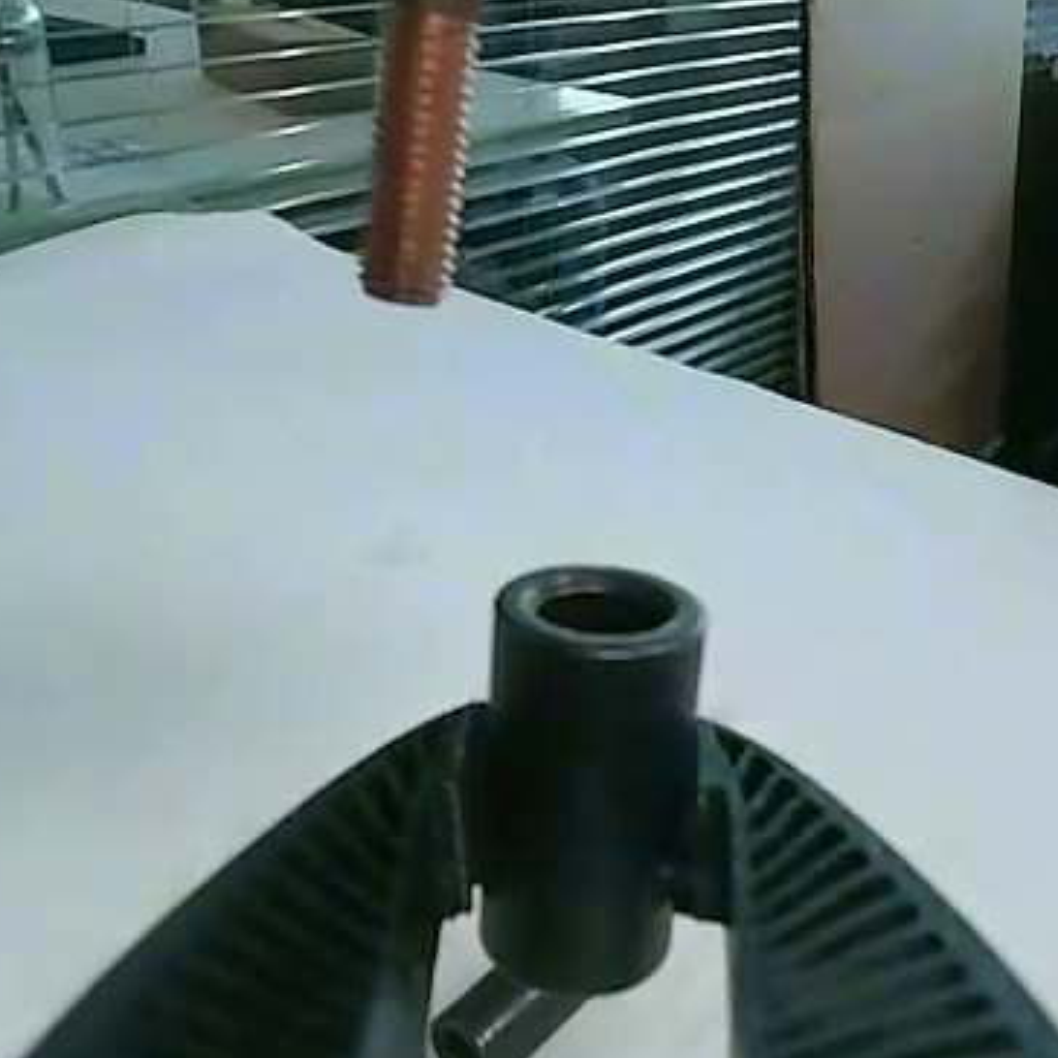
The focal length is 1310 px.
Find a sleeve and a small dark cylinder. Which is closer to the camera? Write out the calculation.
Sleeve: pixel (597, 762), depth ≈ 12.5 cm
Small dark cylinder: pixel (498, 1033), depth ≈ 26.1 cm
Comparison: 12.5 < 26.1
Closer to the camera: sleeve
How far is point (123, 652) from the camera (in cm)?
37.4
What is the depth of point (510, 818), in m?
0.131
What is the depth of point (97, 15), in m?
0.839
